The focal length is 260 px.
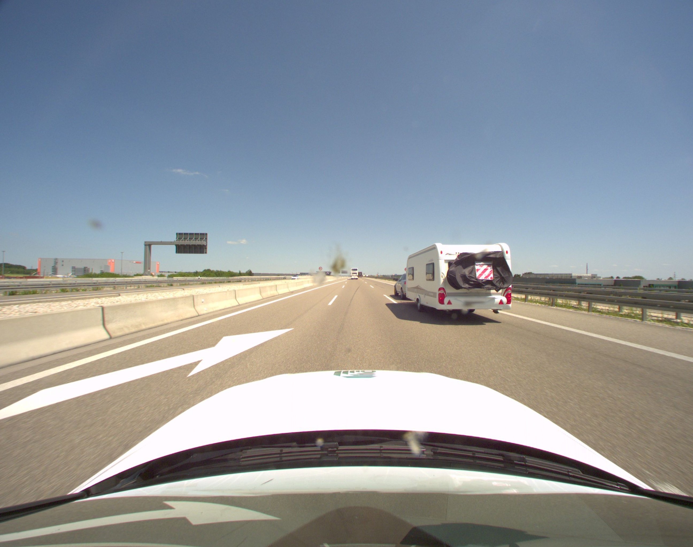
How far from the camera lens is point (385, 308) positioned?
11.4 meters

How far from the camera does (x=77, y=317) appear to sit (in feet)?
18.9

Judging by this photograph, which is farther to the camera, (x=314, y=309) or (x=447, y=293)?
(x=314, y=309)

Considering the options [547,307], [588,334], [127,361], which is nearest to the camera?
[127,361]

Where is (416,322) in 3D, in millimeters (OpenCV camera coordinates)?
(2037, 1567, 8095)

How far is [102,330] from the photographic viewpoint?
6.27 metres

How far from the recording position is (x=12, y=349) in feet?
15.1

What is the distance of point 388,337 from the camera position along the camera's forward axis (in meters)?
6.30

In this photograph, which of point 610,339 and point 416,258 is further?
point 416,258

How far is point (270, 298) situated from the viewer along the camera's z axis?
1679 cm

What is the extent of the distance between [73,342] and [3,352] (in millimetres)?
1049

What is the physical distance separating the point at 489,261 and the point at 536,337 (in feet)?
6.80

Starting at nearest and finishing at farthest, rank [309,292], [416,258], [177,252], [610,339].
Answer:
[610,339]
[416,258]
[309,292]
[177,252]

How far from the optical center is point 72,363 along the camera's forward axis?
4532 mm

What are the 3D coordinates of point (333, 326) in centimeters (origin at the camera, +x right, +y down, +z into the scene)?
(-53, 159, 762)

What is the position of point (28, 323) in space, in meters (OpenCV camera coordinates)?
(-6.10, 0.97, 4.90)

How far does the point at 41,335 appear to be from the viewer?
5102 mm

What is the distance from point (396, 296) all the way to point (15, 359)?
16559mm

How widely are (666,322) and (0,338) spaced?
17.3m

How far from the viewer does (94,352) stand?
204 inches

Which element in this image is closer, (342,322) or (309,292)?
(342,322)

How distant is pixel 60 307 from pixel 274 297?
11.2 meters

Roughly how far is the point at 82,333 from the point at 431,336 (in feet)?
26.3
